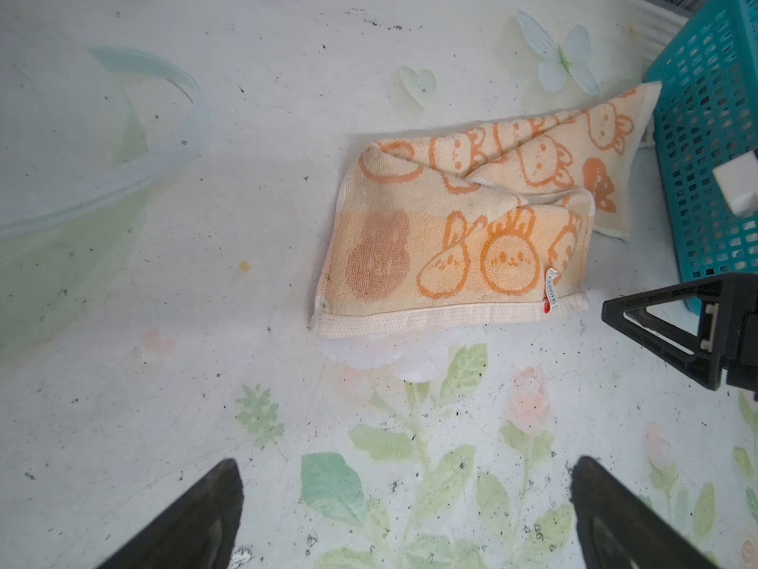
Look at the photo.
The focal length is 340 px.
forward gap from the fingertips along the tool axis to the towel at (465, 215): 18 cm
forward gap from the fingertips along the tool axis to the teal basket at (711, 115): 30 cm
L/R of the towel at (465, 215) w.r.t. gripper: Right
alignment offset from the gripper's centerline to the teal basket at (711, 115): Right 30 cm, then up 8 cm
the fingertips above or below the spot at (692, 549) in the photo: Above
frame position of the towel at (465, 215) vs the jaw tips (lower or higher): Higher
